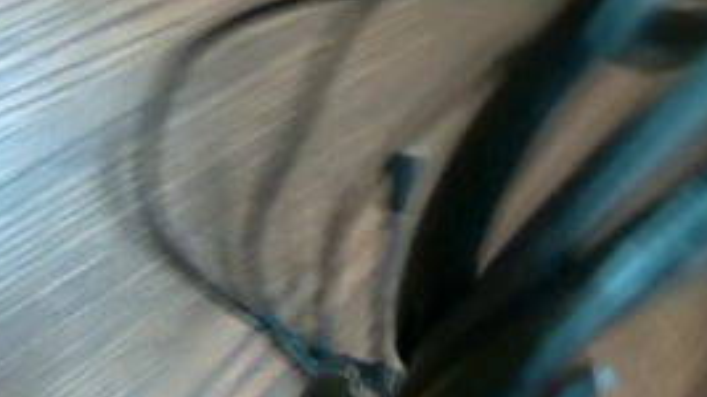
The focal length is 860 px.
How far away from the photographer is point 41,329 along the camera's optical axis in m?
0.314

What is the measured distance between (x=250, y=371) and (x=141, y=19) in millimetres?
147

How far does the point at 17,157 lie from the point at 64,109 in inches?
0.98

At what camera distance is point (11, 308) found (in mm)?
310

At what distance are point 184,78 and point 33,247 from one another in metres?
0.088

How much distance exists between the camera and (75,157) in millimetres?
327

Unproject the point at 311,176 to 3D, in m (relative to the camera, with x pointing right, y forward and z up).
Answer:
(-0.018, 0.373, 0.010)

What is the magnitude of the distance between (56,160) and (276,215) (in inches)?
3.55

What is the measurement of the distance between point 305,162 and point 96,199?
0.089 meters

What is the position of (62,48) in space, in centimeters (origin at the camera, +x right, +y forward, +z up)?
(-11.1, 32.9, 5.8)

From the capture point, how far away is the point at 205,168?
1.149ft

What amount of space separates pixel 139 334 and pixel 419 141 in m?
0.153

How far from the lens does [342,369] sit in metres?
0.368

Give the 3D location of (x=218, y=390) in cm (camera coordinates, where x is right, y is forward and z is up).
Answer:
(-5.2, 34.2, -7.3)

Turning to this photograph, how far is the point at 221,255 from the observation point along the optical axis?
349 mm

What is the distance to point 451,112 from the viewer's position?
1.354ft

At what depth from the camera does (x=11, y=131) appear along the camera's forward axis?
12.47 inches

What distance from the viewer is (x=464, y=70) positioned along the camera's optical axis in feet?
1.380
